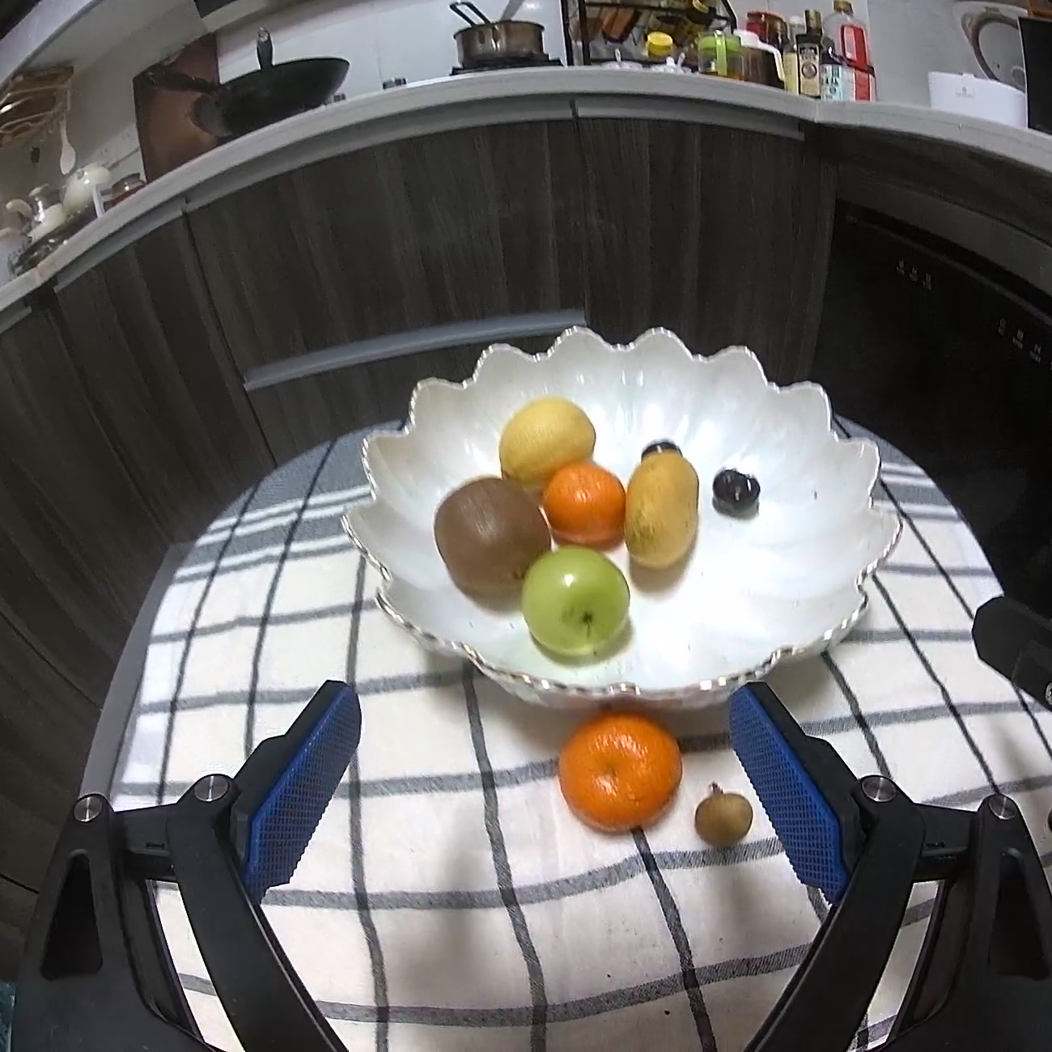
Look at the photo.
### How far from the camera would you say the kiwi at (489,531) is?
9.1 in

### What's the distance from my viewpoint to the white bowl at (773,586)?
9.7 in

### Would you mind estimating how wide the green fruit at (574,593) is?
1.9 in

### From where this photo was taken, how far away is the checked cloth at (449,907)?
6.2 in

